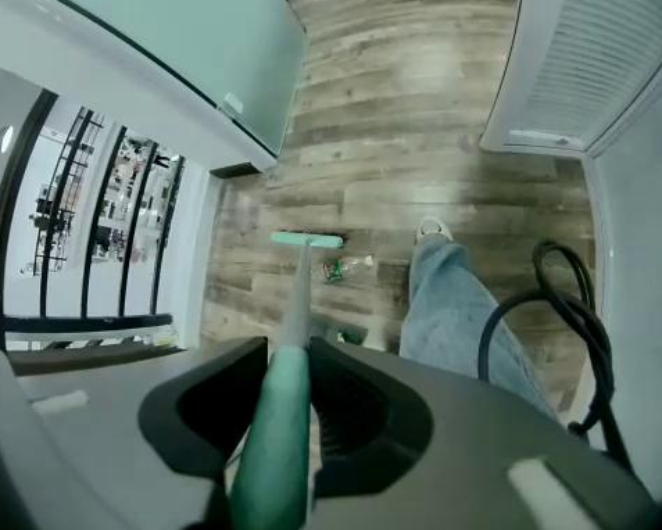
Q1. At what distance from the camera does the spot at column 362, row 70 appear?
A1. Roughly 84.3 centimetres.

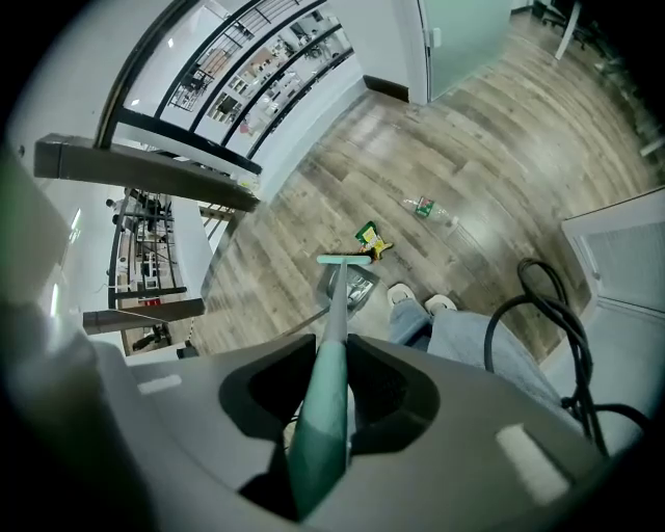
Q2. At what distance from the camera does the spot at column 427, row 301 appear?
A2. Roughly 59.6 centimetres.

